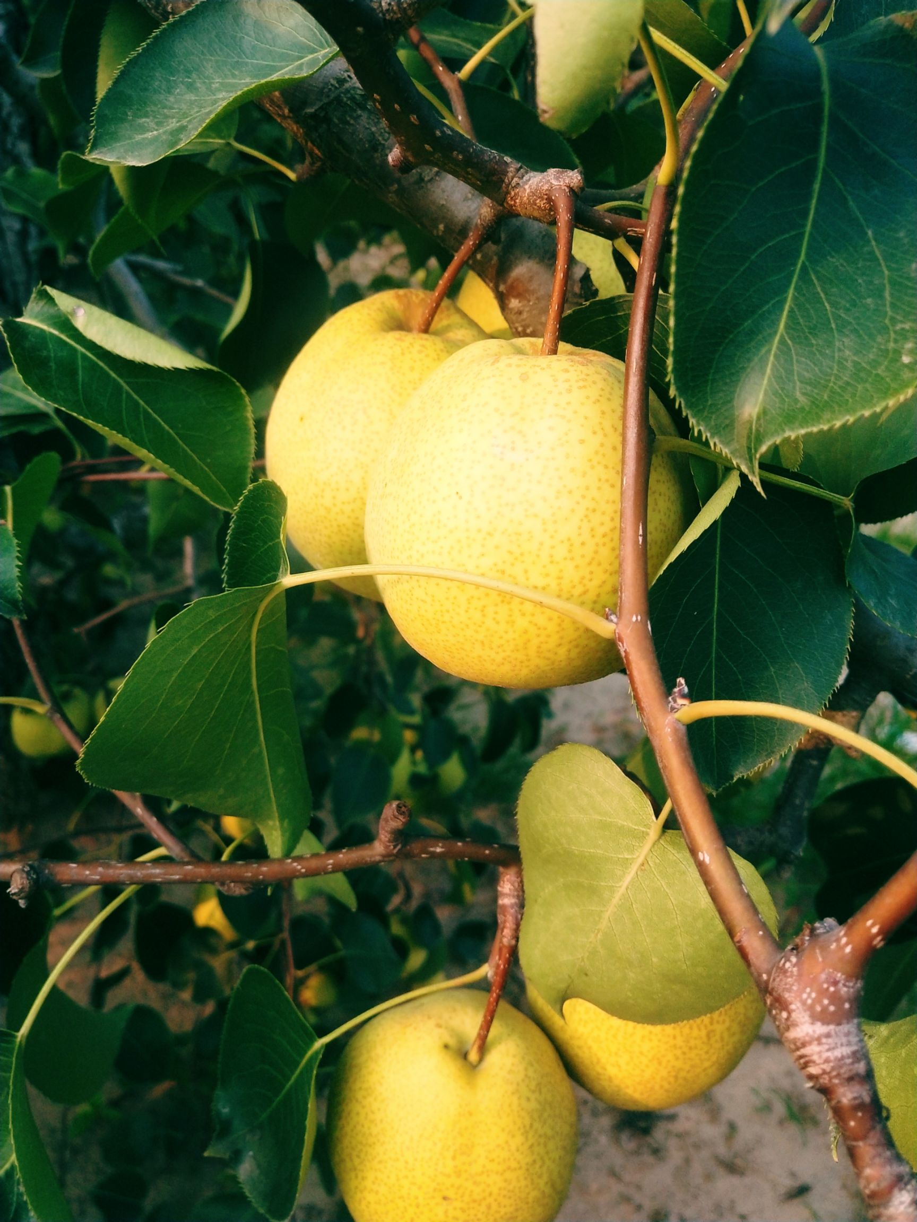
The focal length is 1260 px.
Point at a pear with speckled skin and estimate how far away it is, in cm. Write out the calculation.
Pixel: (515, 509)
Opposite edges: (483, 681), (539, 341)
Span in pixels = √((539 − 483)² + (681 − 341)²) = 345 px
Actual span ≈ 7.5 cm
Depth = focal length × actual span / span in pixels = 1260 × 7.5 / 345 = 27.4 cm
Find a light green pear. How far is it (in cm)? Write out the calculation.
Pixel: (351, 416)
Opposite edges: (297, 548), (405, 288)
Span in pixels = √((405 − 297)² + (548 − 288)²) = 282 px
Actual span ≈ 7.7 cm
Depth = focal length × actual span / span in pixels = 1260 × 7.7 / 282 = 34.4 cm
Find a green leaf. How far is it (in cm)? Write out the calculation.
Pixel: (754, 623)
Opposite edges: (720, 787), (781, 491)
Span in pixels = √((781 − 720)² + (787 − 491)²) = 302 px
Actual span ≈ 7.0 cm
Depth = focal length × actual span / span in pixels = 1260 × 7.0 / 302 = 29.2 cm
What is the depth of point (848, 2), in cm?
28.2
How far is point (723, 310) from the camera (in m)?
0.235
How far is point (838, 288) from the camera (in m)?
0.237
